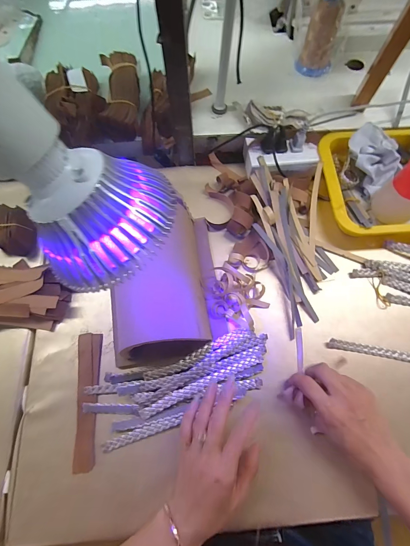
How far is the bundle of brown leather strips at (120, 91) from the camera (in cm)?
47.0
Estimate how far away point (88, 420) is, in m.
0.35
